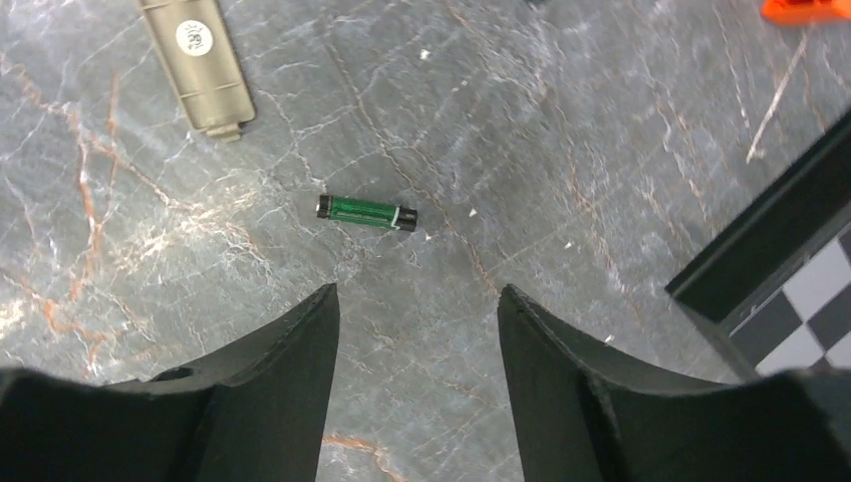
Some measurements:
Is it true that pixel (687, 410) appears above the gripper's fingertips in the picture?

No.

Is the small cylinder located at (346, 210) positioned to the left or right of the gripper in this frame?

I'm going with left.

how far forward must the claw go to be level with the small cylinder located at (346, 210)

Estimated 4.5 cm.

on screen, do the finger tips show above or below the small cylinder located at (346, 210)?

The finger tips appear below the small cylinder located at (346, 210) in the photo.

